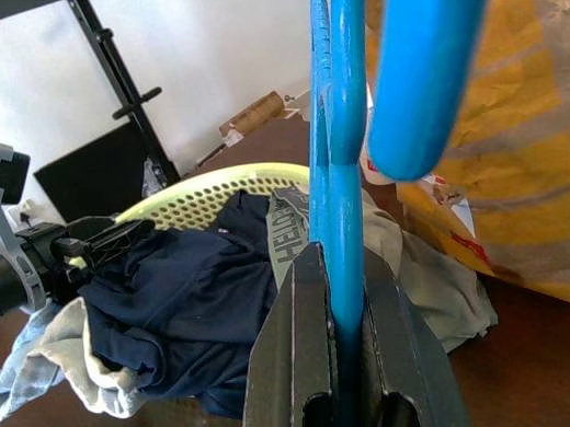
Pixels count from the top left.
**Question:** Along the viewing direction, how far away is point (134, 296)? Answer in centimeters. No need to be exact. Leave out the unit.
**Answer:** 32

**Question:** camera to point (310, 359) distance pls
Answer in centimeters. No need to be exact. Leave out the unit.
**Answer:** 7

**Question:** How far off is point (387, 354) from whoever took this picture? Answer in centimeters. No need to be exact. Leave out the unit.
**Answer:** 7

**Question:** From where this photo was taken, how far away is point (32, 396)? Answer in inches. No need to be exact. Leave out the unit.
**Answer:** 12

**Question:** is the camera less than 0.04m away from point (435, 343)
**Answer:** nope

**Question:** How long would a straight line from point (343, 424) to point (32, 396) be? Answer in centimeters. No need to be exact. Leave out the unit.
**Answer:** 32

